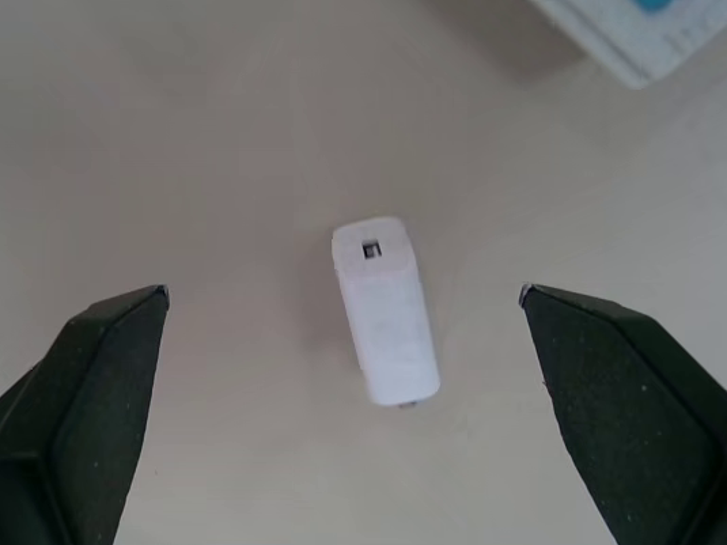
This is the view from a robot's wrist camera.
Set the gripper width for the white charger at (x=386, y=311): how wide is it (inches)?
Around 0.8 inches, I'd say.

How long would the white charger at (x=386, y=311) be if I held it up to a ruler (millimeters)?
Approximately 52 millimeters.

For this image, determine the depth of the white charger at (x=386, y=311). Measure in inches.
Approximately 5.5 inches.

